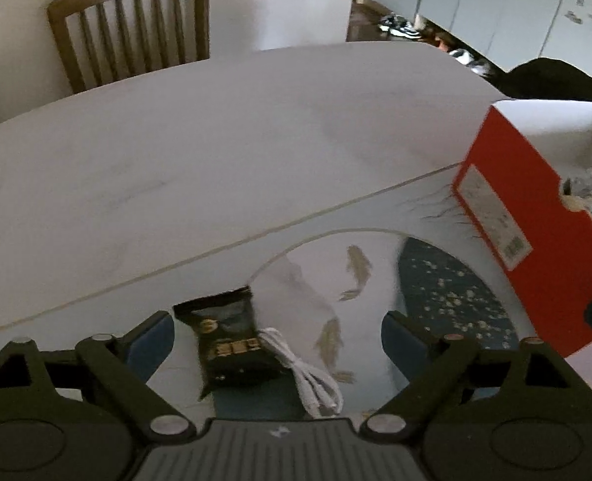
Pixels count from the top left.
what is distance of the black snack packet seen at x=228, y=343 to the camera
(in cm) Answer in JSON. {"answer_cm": 21.4}
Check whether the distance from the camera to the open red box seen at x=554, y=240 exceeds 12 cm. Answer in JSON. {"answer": true}
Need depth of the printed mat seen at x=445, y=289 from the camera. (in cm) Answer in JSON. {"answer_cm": 28.8}
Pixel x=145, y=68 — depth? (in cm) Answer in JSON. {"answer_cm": 97.1}
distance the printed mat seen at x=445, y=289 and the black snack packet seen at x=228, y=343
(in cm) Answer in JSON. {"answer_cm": 18.1}
